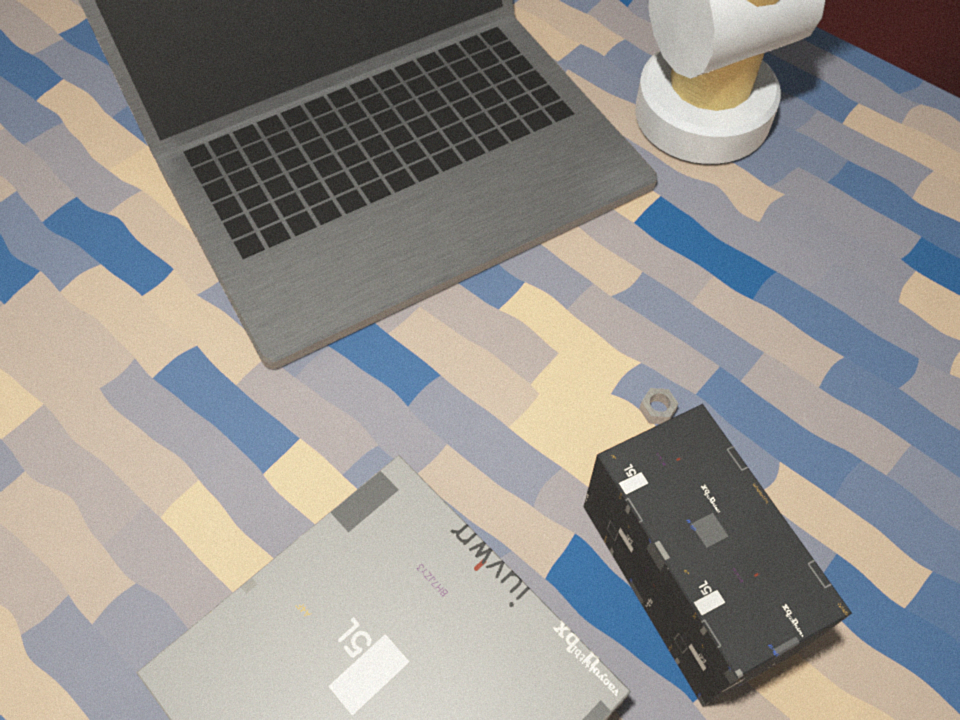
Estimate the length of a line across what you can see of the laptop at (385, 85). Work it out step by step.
Actual size ~ 30.0 cm
Edge pixels: (170, 188), (518, 22)
Size in pixels = sqrt((518 - 170)**2 + (188 - 22)**2) = 386 px
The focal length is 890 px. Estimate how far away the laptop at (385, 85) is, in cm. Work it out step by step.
Distance from the camera = focal length * actual size / size in pixels = 890 * 30.0 / 386 = 69.2 cm
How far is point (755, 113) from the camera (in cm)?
62.4
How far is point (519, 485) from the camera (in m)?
0.521
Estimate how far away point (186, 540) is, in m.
0.505
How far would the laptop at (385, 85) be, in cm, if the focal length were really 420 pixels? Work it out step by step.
Distance from the camera = focal length * actual size / size in pixels = 420 * 30.0 / 386 = 32.6 cm
